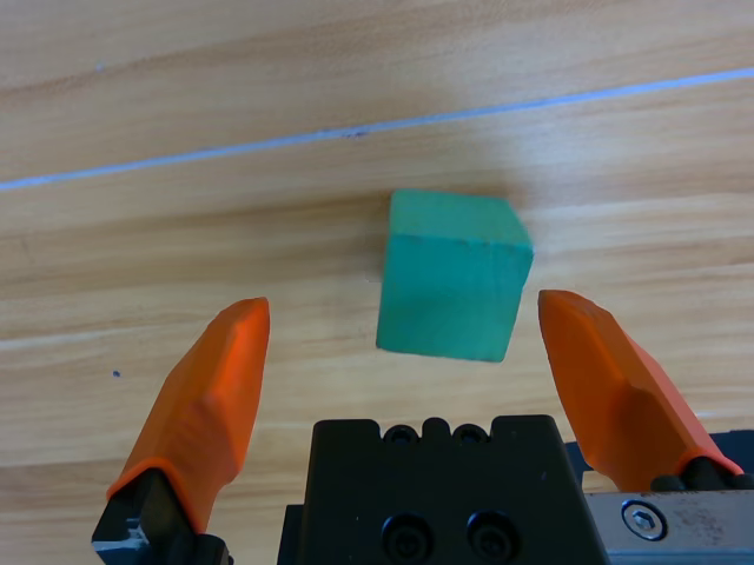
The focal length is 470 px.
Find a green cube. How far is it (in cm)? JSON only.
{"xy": [454, 277], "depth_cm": 13.0}
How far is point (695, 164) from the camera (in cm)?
15.1
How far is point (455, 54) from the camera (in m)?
0.139
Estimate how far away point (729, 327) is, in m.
0.181
